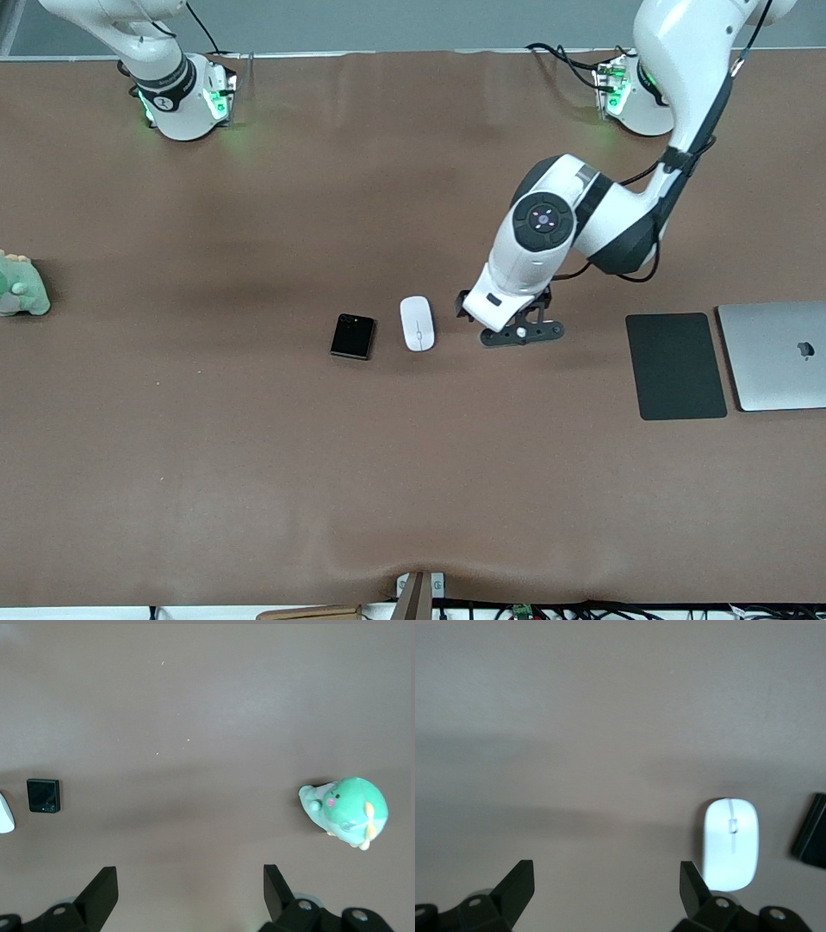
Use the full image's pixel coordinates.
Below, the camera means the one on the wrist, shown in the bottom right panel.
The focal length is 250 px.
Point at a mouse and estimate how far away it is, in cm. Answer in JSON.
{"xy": [729, 844], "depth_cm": 25.8}
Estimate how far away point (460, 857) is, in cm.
28.1
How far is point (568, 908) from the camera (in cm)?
29.6
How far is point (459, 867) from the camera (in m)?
0.28
